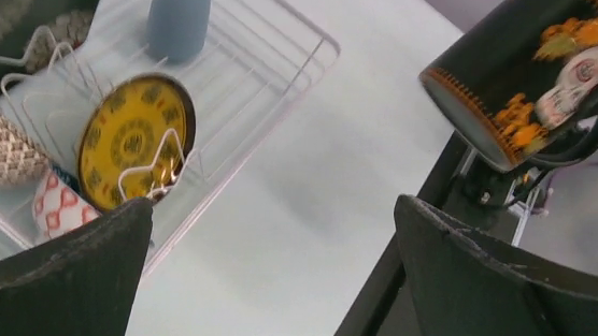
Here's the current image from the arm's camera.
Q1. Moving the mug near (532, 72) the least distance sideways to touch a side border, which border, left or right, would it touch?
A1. right

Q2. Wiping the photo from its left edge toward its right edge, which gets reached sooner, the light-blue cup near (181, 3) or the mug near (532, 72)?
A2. the light-blue cup

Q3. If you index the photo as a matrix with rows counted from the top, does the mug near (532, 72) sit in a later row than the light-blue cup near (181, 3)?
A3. yes

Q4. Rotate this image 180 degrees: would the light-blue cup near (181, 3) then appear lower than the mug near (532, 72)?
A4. yes

